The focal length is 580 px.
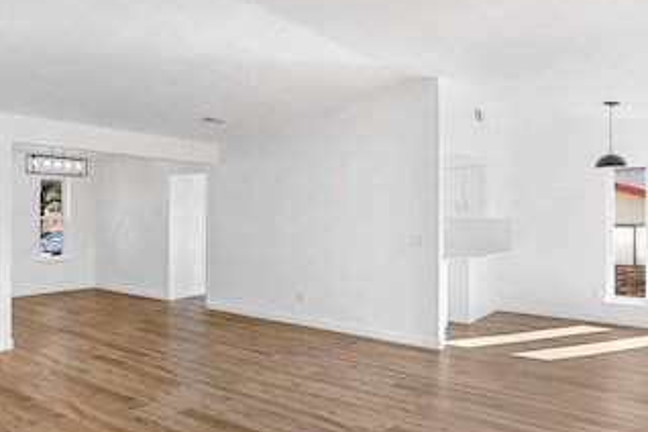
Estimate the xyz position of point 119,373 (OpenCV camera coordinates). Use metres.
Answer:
(-1.78, 1.37, 4.80)

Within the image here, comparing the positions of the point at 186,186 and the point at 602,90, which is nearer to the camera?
the point at 602,90

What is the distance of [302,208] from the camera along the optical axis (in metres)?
7.40

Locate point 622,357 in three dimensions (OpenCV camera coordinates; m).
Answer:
(2.77, 1.37, 6.48)

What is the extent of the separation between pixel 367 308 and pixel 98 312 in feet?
11.9

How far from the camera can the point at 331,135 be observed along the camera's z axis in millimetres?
7126

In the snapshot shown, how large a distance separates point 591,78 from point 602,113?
8.38ft

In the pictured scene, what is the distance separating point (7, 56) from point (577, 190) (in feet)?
23.7

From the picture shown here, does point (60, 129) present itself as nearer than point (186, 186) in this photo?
Yes

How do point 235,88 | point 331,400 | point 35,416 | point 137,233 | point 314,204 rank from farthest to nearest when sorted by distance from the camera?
point 137,233 → point 314,204 → point 235,88 → point 331,400 → point 35,416

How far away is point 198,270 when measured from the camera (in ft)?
31.8

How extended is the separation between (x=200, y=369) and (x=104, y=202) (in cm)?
568

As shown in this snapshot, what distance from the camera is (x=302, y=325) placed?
732 centimetres

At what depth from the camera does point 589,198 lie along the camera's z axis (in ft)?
27.8

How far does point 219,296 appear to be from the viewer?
8.26 metres

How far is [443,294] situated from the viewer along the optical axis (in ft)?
21.0

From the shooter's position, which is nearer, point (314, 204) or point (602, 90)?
point (602, 90)

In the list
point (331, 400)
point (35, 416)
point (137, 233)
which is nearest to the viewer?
point (35, 416)

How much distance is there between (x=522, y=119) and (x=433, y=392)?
5.06 meters

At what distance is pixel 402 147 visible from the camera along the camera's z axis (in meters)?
6.52

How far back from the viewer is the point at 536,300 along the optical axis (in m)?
8.83

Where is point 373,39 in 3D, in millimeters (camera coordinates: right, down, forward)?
(326, -1324, 4562)

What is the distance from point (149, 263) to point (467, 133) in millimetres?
5149
